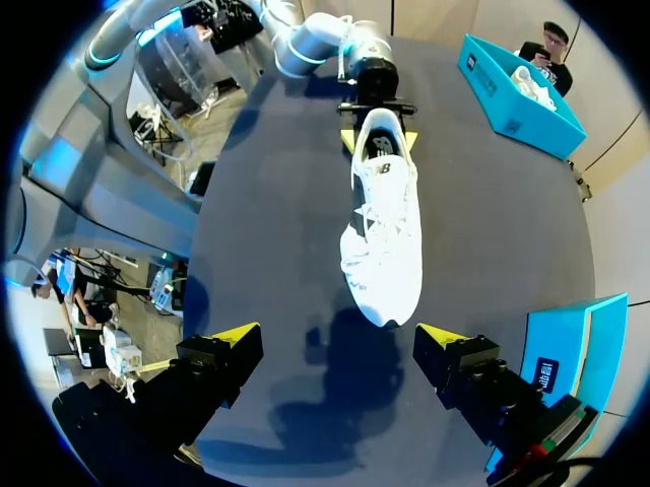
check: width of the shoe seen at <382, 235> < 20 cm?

Yes

